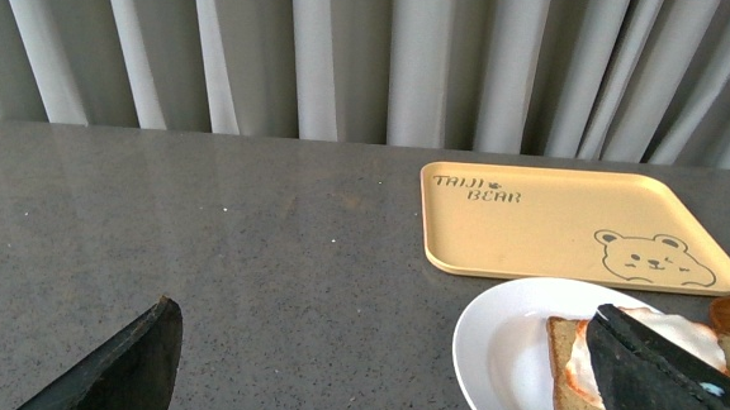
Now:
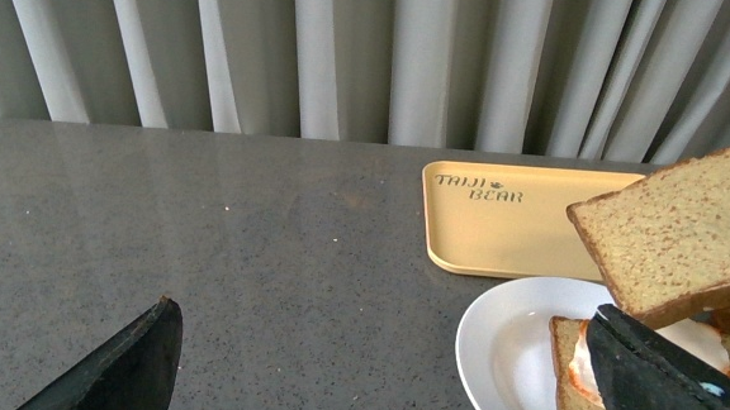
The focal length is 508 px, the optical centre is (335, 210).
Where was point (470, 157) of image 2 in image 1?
[469, 158]
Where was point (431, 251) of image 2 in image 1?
[429, 252]
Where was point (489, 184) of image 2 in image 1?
[487, 184]
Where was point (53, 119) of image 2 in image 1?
[52, 121]
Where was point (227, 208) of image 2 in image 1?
[225, 209]
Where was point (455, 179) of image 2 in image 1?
[453, 179]
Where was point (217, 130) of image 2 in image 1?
[215, 132]
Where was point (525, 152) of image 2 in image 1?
[523, 152]
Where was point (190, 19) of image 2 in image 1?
[188, 21]
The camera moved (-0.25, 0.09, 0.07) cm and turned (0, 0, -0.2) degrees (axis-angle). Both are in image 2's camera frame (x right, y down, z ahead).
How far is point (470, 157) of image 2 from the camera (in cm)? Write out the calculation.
Match in image 1: (469, 158)
Lens distortion: small
Without the rotation = (469, 158) rotated by (0, 0, 0.2) degrees = (469, 158)
Parallax in x = 469 - 470 = -1 px, too small to triangulate
Estimated depth ≈ 71.2 cm
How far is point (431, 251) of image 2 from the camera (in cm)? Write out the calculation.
Match in image 1: (429, 252)
Lens distortion: small
Without the rotation = (429, 252) rotated by (0, 0, 0.2) degrees = (429, 252)
Parallax in x = 429 - 431 = -2 px, too small to triangulate
Estimated depth ≈ 50.7 cm
